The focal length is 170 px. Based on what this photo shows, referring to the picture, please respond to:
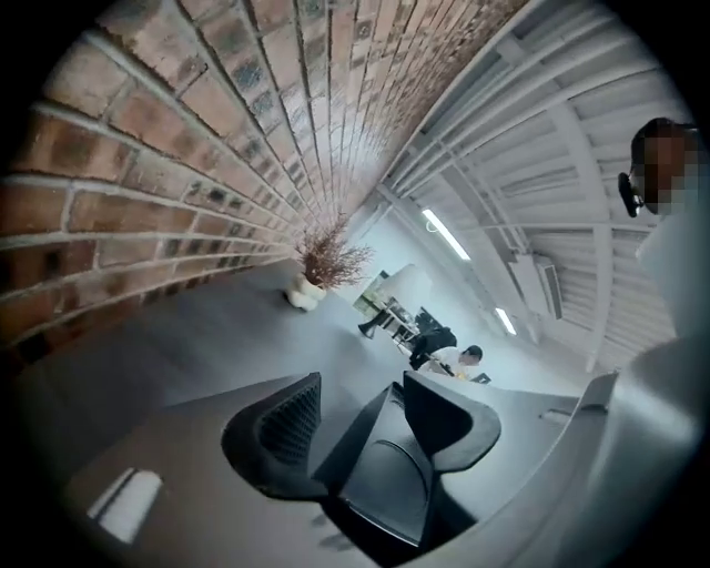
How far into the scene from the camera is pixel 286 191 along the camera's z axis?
0.499m

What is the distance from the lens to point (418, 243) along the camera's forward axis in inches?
149.39

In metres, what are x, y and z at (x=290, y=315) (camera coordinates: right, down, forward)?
(-0.168, 0.073, 0.388)

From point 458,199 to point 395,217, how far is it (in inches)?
68.00

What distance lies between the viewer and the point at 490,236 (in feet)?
7.181

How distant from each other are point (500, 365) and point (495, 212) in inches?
149.23

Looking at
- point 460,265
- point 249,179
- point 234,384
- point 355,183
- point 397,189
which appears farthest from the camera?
point 460,265

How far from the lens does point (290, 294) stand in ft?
1.432

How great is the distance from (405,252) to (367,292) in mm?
1311

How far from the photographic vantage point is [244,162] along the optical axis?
0.252 m

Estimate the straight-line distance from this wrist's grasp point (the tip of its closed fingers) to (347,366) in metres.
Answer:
0.312

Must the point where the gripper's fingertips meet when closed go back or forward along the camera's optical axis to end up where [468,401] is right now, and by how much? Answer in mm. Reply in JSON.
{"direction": "back", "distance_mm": 51}

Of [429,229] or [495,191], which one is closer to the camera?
[495,191]

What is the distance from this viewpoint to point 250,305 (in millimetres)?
297

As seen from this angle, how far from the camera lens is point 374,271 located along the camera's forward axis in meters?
3.826

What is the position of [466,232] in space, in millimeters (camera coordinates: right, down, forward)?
(2003, -997, 2743)

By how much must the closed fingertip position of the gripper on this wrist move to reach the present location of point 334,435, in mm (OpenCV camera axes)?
(-42, 155, 76)

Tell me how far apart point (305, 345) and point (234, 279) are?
0.711 feet

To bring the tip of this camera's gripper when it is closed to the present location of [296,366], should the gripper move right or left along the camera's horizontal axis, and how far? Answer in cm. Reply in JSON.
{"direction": "left", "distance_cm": 11.5}

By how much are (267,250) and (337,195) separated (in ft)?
2.222

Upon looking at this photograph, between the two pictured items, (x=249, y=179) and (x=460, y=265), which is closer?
(x=249, y=179)

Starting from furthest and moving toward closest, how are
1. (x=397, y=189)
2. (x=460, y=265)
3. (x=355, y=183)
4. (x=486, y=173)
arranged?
(x=460, y=265), (x=397, y=189), (x=486, y=173), (x=355, y=183)

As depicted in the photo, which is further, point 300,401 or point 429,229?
point 429,229

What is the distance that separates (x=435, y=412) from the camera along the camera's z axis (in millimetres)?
69

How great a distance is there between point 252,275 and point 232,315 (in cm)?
19.2

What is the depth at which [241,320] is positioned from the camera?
0.248 meters

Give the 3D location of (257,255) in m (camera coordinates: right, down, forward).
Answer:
(-0.459, -0.137, 0.689)
